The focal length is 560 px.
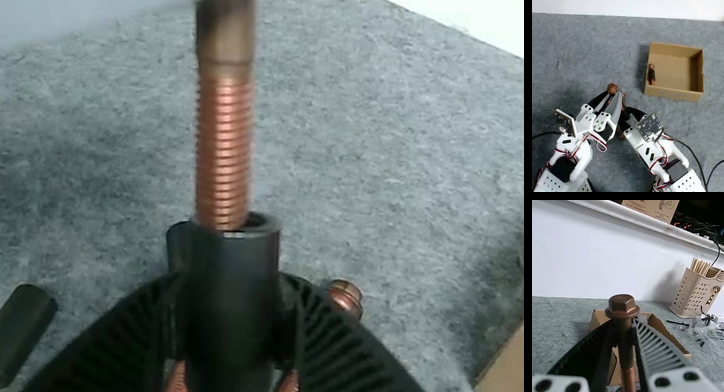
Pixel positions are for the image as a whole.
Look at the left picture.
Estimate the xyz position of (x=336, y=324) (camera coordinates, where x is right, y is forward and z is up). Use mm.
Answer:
(14, 109, -24)

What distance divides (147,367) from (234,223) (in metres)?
0.032

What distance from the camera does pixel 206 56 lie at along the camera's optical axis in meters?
0.102

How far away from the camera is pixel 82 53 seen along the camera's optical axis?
35.9 centimetres

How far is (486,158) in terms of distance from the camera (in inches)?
13.08

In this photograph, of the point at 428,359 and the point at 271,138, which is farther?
the point at 271,138

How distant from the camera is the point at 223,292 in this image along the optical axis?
113mm

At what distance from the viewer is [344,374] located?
94mm

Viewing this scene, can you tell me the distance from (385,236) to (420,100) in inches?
5.29

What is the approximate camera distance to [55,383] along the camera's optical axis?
0.285ft

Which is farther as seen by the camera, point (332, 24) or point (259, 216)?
point (332, 24)

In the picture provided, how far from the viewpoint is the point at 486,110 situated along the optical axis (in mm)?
370

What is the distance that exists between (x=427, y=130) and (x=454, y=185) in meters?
0.050

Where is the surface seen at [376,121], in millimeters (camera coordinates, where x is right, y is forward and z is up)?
(71, 346, 46)

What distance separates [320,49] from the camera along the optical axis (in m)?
0.403

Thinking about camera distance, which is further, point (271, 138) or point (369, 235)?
point (271, 138)

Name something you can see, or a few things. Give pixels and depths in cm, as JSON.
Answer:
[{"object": "sleeve", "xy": [232, 302], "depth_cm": 11.3}]

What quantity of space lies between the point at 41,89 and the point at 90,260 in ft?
0.438
